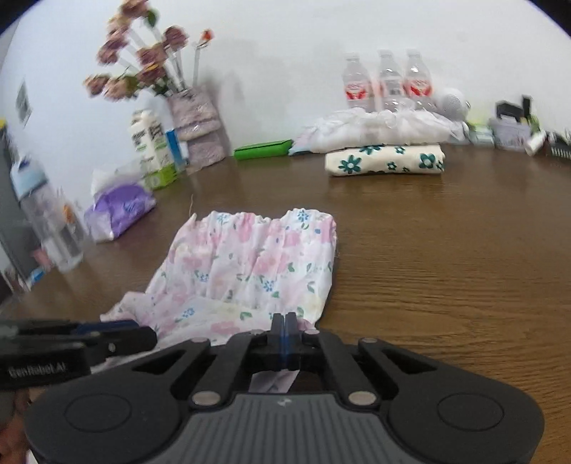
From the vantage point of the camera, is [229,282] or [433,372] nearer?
[433,372]

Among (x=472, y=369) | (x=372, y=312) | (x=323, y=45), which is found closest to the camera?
(x=472, y=369)

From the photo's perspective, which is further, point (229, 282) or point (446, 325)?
point (229, 282)

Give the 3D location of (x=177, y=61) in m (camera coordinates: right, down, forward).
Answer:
(-0.281, -0.506, 0.504)

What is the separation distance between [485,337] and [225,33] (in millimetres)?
851

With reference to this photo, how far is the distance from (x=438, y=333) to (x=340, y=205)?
0.205 meters

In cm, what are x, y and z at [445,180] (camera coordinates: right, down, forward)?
(22.7, -11.1, 32.2)

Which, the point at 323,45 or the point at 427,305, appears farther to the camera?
the point at 323,45

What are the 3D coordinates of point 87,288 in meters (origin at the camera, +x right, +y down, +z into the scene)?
(-0.283, 0.044, 0.298)

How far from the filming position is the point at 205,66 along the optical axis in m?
0.618

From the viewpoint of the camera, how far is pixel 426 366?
6.9cm

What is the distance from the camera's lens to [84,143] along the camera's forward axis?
0.967 meters

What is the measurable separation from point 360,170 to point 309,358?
1.128ft

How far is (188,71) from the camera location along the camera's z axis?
62.9 centimetres

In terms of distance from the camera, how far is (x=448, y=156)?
40.6cm

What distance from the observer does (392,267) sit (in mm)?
207

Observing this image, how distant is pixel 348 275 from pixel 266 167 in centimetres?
39.3

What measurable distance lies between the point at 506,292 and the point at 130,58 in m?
1.080

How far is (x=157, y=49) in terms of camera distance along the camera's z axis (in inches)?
17.40

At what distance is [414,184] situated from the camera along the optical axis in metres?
0.329

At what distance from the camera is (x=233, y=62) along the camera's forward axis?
0.593m

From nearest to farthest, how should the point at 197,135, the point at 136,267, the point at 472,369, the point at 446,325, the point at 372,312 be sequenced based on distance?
the point at 472,369 < the point at 446,325 < the point at 372,312 < the point at 136,267 < the point at 197,135

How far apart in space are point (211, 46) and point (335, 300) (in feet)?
2.607
